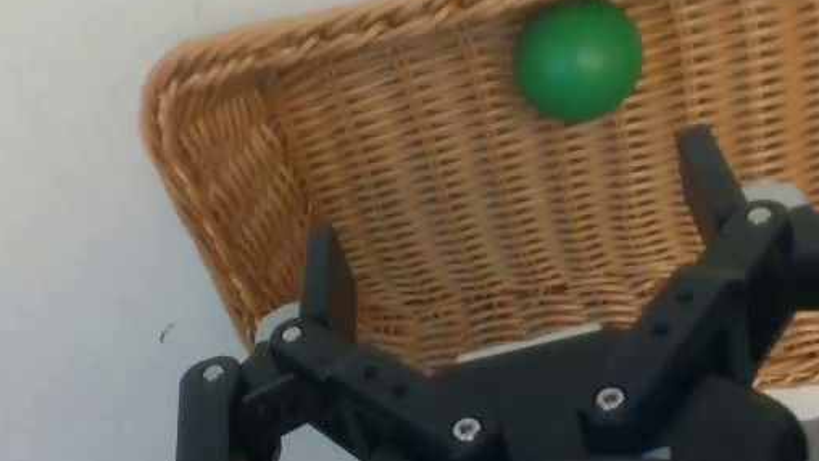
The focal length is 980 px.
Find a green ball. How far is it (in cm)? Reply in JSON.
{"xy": [579, 55], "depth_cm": 33.2}
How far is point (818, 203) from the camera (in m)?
0.400
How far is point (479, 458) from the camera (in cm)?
13.3
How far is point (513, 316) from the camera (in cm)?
44.6
